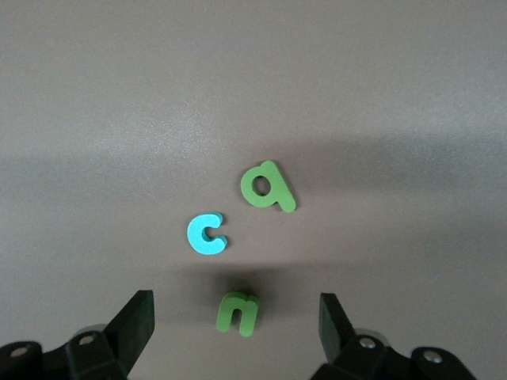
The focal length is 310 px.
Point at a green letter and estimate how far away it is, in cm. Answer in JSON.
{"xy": [279, 194], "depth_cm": 17.5}
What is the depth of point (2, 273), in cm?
20.4
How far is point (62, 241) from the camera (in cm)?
19.8
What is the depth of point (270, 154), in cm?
18.1
